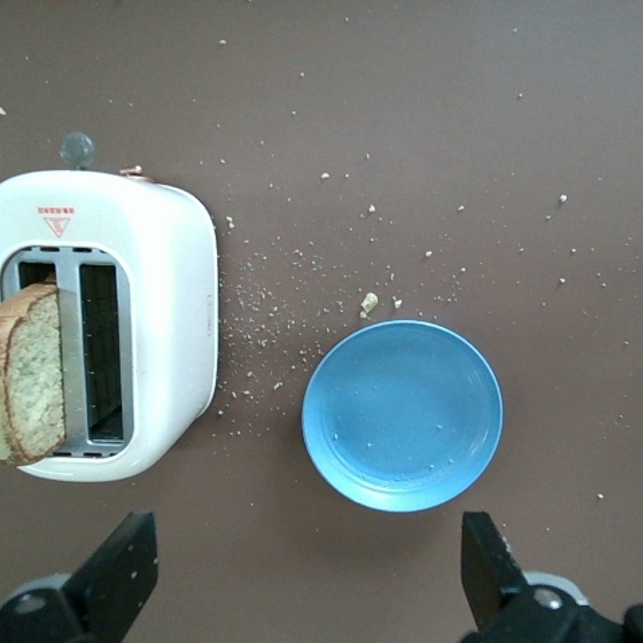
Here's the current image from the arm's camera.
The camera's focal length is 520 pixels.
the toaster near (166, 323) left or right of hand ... Left.
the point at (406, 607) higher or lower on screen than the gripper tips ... Lower.
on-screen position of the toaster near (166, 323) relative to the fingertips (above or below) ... Above.
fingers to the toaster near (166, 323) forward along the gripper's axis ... 8.3 in.
